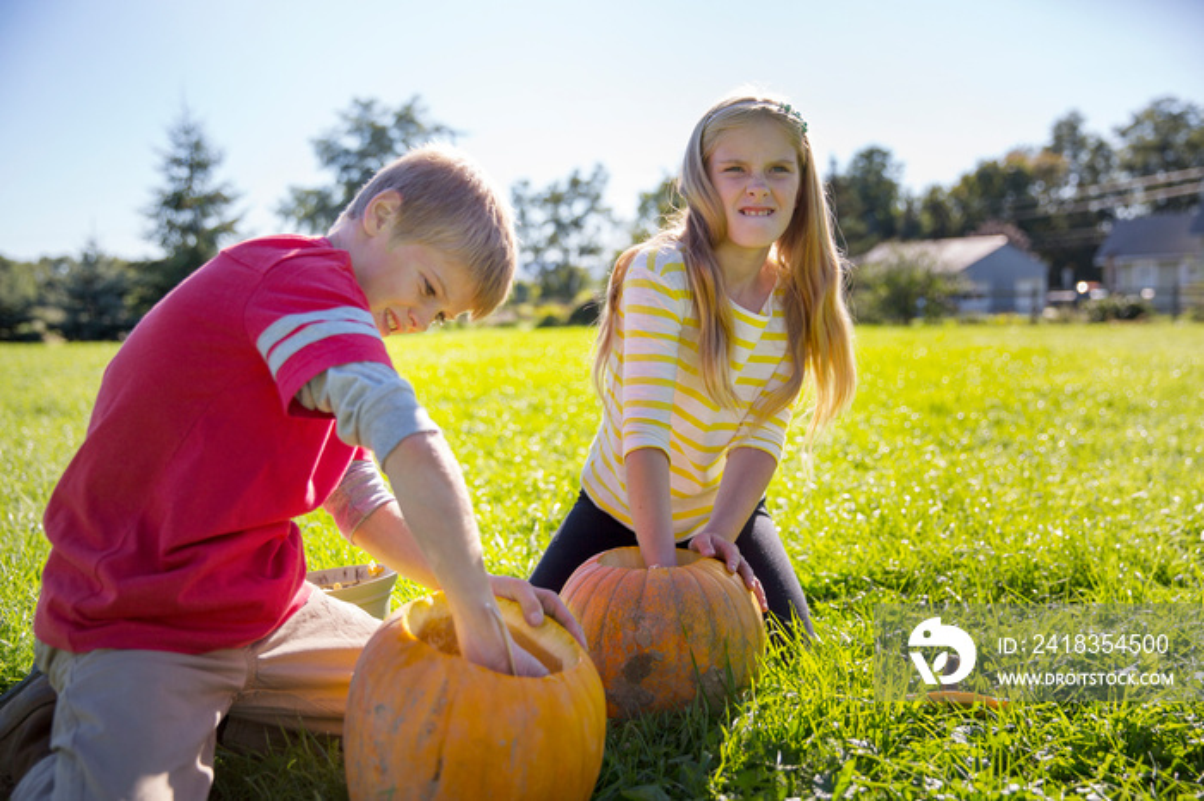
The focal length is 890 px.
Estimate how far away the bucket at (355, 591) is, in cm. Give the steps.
Endpoints: (308, 572), (390, 613)
True size ≈ 29.8 cm
Size in pixels = √((390 - 308)² + (613 - 572)²) = 92 px
Distance = focal length · true size / size in pixels = 890 · 29.8 / 92 = 288.3 cm
